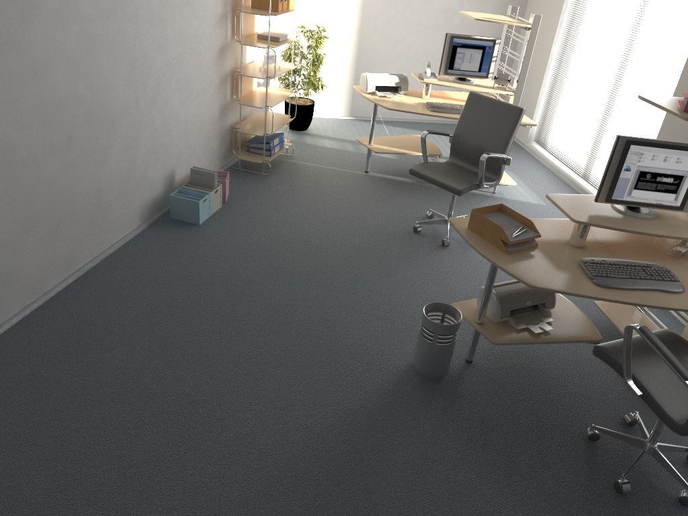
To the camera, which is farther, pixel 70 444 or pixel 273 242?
pixel 273 242

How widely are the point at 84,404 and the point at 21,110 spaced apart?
1511 mm

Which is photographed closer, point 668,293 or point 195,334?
point 668,293

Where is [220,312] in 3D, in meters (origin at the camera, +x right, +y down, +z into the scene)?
(-0.74, 0.33, 3.57)

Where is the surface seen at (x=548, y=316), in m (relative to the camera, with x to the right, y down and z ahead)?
(1.16, 0.33, 3.37)

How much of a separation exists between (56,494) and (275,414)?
3.24 ft

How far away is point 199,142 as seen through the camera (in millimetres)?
4916

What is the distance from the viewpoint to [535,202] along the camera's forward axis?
5.57m

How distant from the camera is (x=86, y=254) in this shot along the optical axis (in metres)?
3.81

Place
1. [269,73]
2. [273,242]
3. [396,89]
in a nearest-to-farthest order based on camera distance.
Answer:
[273,242] < [269,73] < [396,89]

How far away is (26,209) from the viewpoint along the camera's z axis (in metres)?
3.21

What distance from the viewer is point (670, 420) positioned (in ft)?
8.05

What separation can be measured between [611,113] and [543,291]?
2.98 metres

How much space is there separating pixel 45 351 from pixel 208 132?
2.49 metres

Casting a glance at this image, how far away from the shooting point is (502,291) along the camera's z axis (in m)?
3.29

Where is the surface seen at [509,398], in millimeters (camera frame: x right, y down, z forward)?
(887, 750, 3190)

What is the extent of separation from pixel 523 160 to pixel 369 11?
7.82 feet

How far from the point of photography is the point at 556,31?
6.33 m

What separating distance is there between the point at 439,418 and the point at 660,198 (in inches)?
65.9

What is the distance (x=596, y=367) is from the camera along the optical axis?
3.50 meters

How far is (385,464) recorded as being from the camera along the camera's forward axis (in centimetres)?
271

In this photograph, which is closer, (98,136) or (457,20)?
(98,136)

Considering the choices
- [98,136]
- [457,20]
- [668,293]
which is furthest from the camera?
[457,20]
